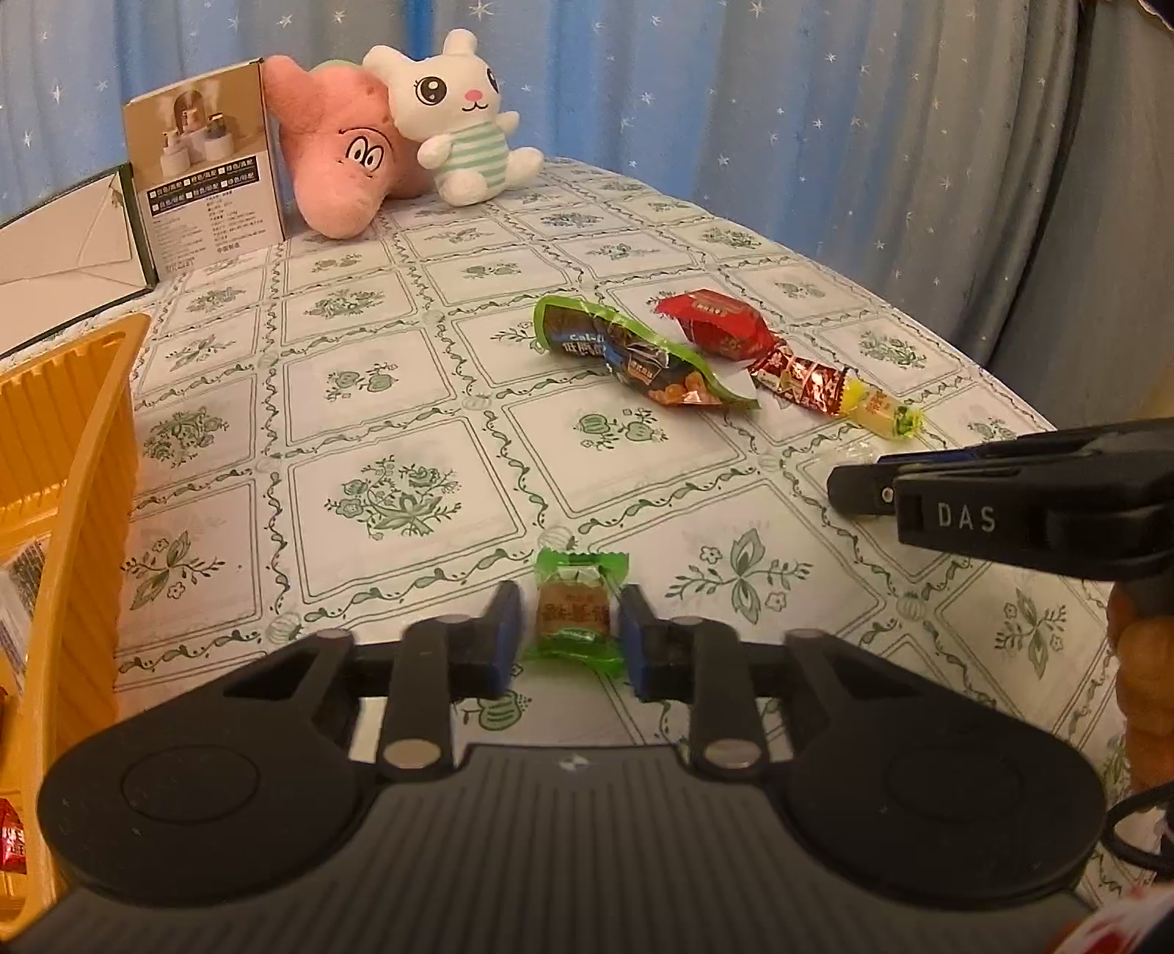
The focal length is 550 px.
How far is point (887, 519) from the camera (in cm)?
20.0
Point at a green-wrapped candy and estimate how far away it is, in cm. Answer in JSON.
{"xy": [574, 613], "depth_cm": 15.1}
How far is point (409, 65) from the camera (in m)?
0.383
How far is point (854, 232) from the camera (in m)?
0.896
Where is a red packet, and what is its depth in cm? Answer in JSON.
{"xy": [716, 323], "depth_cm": 24.8}
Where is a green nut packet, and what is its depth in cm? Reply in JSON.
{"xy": [639, 360], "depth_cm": 24.4}
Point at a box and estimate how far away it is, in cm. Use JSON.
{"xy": [206, 169], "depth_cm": 34.9}
